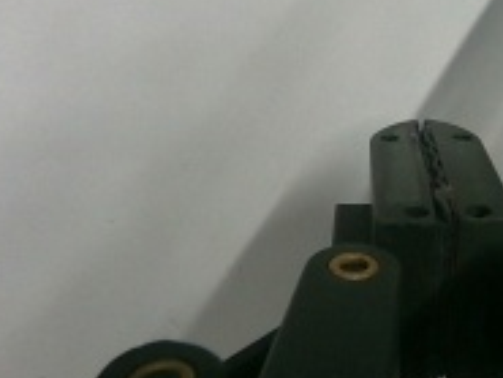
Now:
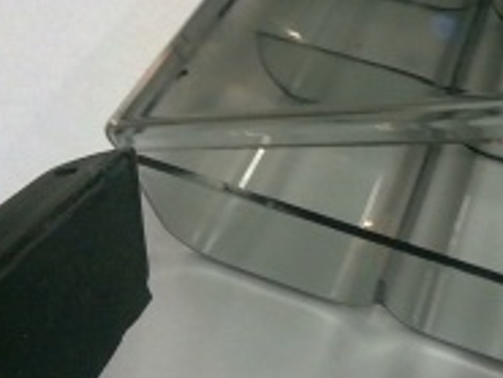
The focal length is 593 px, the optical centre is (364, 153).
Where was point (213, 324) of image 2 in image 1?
out of view
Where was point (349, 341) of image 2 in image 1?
out of view
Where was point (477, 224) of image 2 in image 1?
out of view
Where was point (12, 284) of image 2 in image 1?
on the gripper
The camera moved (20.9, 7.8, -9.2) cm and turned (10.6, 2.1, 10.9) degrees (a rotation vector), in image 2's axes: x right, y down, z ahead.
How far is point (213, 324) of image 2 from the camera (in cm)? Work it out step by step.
In image 1: out of view, so can't triangulate
Depth ~ 15.2 cm
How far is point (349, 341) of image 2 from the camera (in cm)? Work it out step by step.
In image 1: out of view, so can't triangulate
Depth ~ 15.0 cm
